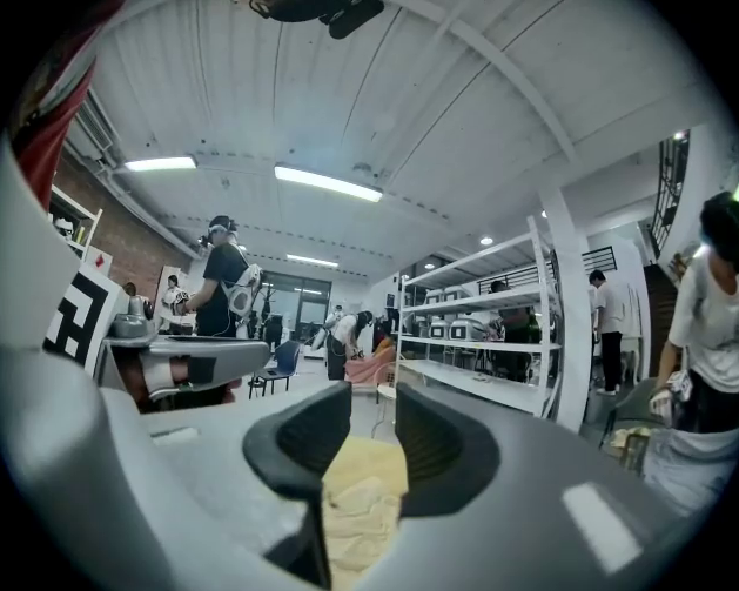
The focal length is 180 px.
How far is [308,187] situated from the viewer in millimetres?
2290

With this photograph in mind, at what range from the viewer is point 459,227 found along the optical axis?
100.80 inches

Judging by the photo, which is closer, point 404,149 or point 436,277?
point 404,149

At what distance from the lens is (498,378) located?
158.1 centimetres

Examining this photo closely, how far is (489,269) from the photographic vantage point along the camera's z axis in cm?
185.4

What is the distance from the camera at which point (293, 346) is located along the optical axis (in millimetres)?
2235

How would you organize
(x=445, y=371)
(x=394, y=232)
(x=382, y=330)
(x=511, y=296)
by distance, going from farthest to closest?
(x=382, y=330)
(x=394, y=232)
(x=445, y=371)
(x=511, y=296)

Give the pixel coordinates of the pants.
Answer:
(362,503)

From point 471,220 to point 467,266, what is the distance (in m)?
1.07

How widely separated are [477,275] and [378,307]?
4.40 meters

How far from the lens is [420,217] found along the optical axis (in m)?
2.45

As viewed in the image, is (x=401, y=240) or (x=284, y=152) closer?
(x=284, y=152)

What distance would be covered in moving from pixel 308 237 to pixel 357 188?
2336 millimetres

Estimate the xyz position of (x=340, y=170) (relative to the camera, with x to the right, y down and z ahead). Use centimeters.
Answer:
(-37.8, -158.5, 196.6)

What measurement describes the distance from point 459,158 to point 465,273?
1.37 meters

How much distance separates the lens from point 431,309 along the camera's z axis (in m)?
2.30

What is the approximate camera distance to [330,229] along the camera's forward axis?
3411 mm

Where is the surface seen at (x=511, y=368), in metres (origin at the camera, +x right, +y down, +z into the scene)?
(1.716, 0.885, 1.702)
